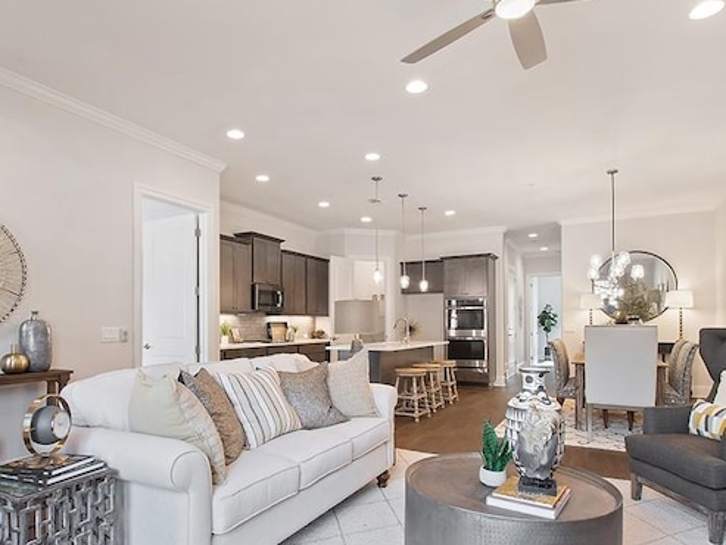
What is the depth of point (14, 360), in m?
3.31
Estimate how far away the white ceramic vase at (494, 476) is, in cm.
212.3
